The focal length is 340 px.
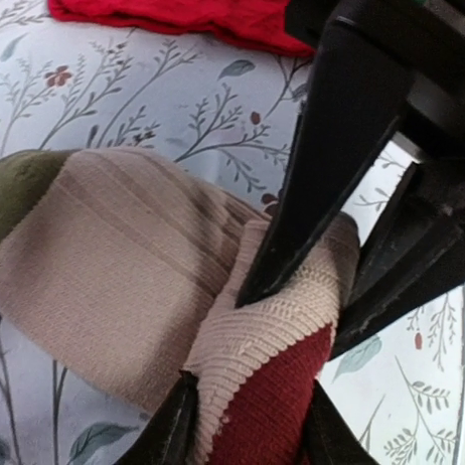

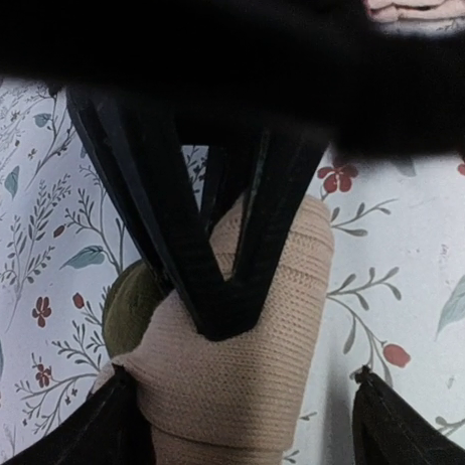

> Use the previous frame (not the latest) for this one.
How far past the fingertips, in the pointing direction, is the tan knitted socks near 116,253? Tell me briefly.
Estimated 2.8 centimetres.
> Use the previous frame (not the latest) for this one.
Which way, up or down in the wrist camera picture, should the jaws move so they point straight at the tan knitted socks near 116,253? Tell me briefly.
Up, in the image.
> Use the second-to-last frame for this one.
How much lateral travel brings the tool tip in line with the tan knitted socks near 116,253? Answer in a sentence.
That's 4.2 centimetres to the left.
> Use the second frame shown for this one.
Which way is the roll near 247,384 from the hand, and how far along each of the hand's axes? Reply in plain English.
Approximately 0.1 centimetres to the right, 1.2 centimetres up and 0.6 centimetres back.
